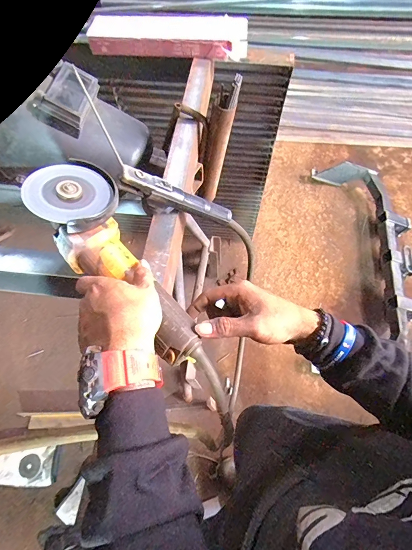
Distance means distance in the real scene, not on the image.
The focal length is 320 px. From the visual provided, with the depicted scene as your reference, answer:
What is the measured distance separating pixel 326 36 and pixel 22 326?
8.506 ft

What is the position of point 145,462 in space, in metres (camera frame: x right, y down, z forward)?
(-0.040, 0.123, 0.213)

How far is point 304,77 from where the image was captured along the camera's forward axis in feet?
7.341

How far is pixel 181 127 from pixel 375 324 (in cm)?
126.6

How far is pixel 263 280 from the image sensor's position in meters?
1.571

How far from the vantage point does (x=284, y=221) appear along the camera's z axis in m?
1.741

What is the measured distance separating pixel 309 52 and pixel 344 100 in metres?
0.446

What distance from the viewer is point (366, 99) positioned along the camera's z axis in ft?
7.028

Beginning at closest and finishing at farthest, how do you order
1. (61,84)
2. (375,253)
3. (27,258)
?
(27,258)
(61,84)
(375,253)

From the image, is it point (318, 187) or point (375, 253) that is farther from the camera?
point (318, 187)

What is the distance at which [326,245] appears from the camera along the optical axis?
66.21 inches

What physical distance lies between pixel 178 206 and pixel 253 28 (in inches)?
97.98

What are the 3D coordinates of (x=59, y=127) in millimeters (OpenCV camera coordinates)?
(-260, -261, 574)

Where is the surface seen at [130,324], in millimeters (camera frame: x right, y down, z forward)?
(-64, 41, 272)

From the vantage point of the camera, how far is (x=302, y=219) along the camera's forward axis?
5.733ft

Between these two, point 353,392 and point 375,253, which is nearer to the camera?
point 353,392

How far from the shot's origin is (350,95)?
7.028 feet

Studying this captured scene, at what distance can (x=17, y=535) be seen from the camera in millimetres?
1135

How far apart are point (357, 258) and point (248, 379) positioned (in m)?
0.829

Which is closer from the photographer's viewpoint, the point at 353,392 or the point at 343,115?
the point at 353,392

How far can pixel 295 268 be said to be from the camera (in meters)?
1.613

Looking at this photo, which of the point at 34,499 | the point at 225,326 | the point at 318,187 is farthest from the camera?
the point at 318,187

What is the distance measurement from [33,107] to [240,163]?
2.289 ft
